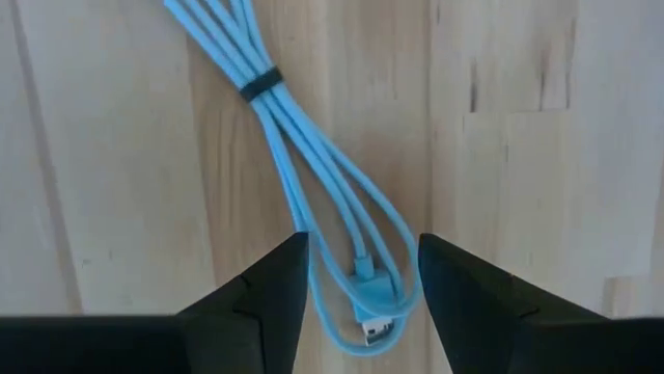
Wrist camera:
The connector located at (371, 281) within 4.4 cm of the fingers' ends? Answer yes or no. Yes
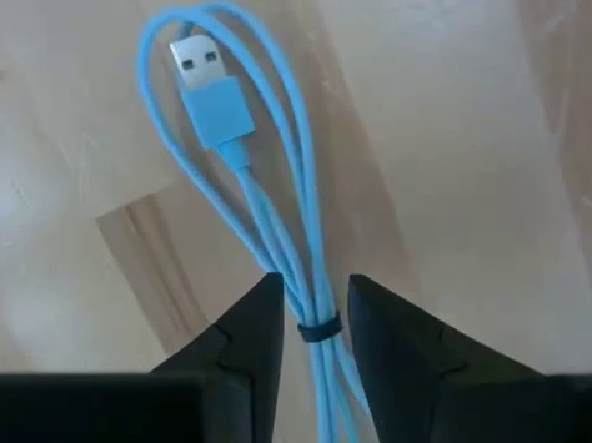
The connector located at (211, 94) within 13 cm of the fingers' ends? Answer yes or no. Yes
